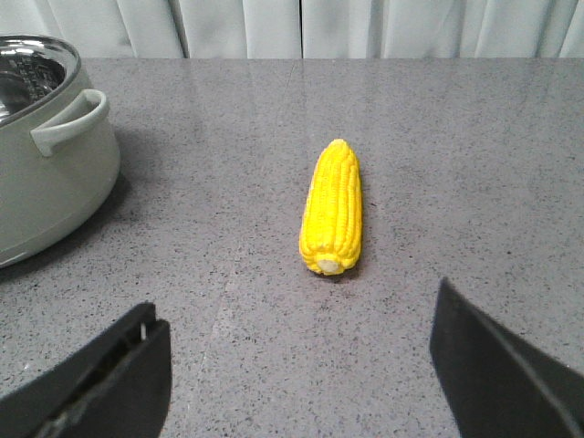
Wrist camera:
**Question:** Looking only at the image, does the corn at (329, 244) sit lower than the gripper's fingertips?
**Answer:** no

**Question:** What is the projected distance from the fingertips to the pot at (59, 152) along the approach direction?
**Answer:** 265 mm

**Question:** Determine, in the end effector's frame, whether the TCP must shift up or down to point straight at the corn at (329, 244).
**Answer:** down

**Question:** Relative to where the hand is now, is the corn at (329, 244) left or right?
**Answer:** right

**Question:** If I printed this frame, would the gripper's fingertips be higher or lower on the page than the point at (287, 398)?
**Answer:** higher

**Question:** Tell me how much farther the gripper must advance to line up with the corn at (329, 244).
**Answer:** 222 mm

